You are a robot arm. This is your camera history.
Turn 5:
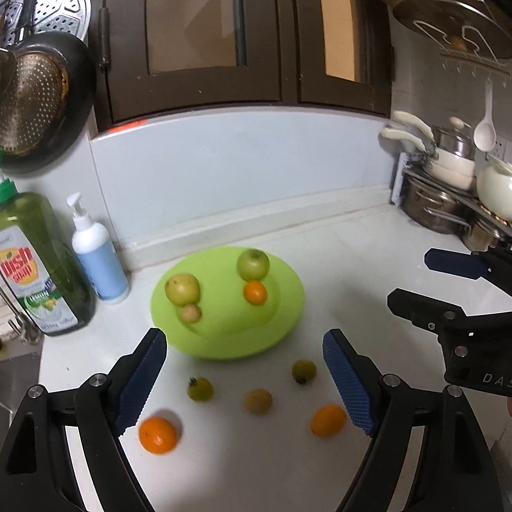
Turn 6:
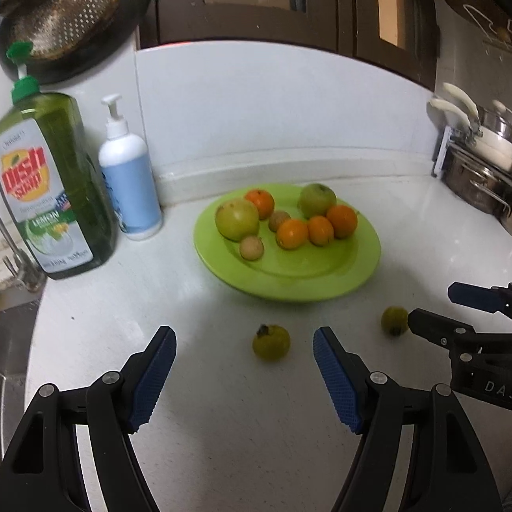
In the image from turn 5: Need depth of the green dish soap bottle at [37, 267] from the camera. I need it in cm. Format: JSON {"result_cm": 22.7}
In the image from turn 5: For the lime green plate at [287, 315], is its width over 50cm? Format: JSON {"result": false}
